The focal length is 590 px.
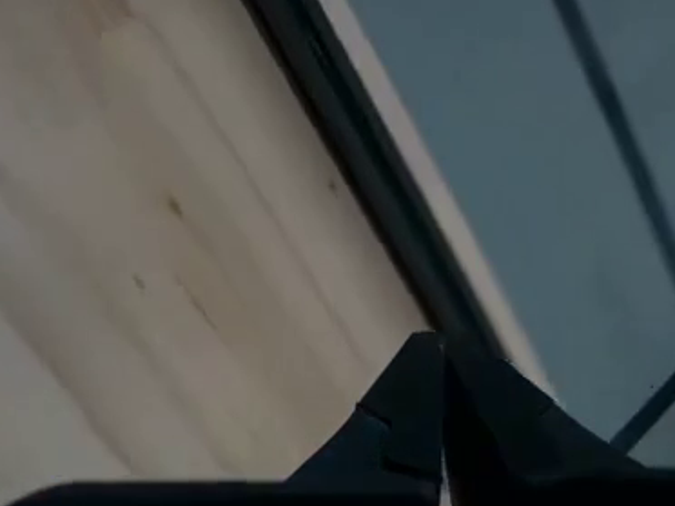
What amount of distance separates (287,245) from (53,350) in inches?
3.57

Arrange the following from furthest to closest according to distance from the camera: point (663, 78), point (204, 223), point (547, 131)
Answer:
1. point (663, 78)
2. point (547, 131)
3. point (204, 223)

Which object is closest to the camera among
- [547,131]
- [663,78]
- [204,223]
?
[204,223]

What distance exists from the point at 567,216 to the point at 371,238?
1.207m

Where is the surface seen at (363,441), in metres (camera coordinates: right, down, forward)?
(0.003, 0.021, 0.065)

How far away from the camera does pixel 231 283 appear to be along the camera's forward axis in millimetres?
228

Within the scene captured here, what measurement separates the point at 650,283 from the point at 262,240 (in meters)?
1.479

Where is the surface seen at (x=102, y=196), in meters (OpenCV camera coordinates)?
(-0.082, -0.020, 0.210)

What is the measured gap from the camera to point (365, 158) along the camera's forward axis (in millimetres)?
231

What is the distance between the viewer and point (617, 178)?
1.392 m

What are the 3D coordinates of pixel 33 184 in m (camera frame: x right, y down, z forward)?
(-0.102, -0.023, 0.202)

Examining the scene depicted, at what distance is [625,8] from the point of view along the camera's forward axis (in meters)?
1.382

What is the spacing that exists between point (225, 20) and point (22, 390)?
150 mm

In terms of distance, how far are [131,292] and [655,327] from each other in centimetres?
155.0

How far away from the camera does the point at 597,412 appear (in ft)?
4.580

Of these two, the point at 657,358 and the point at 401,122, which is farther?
the point at 657,358

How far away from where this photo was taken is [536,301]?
1.314 meters

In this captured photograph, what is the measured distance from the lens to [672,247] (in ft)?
4.858

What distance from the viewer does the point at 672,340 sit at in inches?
58.97

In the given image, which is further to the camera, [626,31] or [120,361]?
[626,31]

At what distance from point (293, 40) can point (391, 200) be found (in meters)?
0.071

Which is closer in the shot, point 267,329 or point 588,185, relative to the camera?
point 267,329

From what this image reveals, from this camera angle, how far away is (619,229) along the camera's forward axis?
55.22 inches
